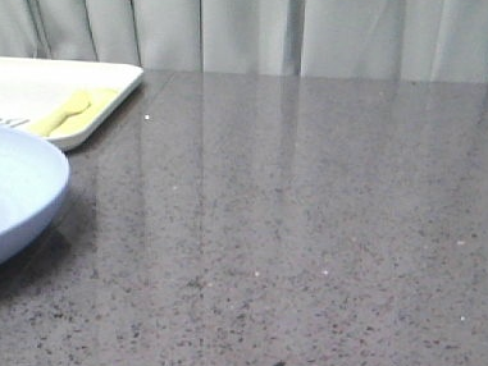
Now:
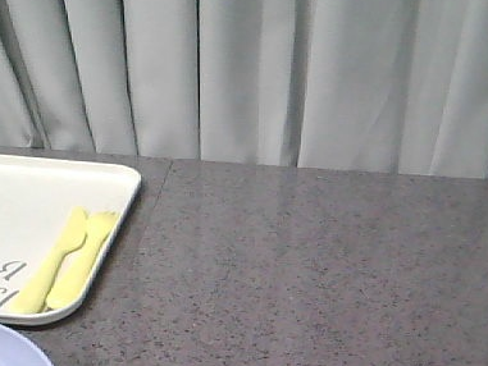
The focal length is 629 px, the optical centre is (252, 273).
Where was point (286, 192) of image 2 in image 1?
[288, 90]
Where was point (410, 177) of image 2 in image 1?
[412, 82]
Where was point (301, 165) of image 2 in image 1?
[303, 74]
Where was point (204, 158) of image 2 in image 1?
[206, 69]
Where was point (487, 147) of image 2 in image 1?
[487, 49]
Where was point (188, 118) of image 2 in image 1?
[190, 27]
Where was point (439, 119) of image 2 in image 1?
[439, 20]
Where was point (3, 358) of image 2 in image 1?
[5, 157]
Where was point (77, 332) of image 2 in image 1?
[81, 160]
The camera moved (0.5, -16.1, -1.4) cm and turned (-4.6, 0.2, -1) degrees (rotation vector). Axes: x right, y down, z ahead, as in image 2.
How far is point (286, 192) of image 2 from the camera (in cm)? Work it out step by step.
Match in image 1: (288, 90)
Lens distortion: small
Without the rotation = (288, 90) rotated by (4.6, -0.2, 1) degrees = (290, 35)
Parallax in y = 35 - 192 = -157 px
Pixels from centre = 35 - 273 = -238 px
Depth = (focal length × move down - pixels from centre × move ahead) / parallax = (629 × (-16.1) - (-238) × (-1.4)) / (-157) = (-10126.9 - 333.2) / (-157) = -10460.1 / (-157) = 66.6 cm
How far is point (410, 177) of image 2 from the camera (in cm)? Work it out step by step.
Match in image 1: (412, 82)
Lens distortion: small
Without the rotation = (412, 82) rotated by (4.6, -0.2, 1) degrees = (418, 28)
Parallax in y = 28 - 177 = -149 px
Pixels from centre = 28 - 273 = -245 px
Depth = (focal length × move down - pixels from centre × move ahead) / parallax = (629 × (-16.1) - (-245) × (-1.4)) / (-149) = (-10126.9 - 343) / (-149) = -10469.9 / (-149) = 70.3 cm
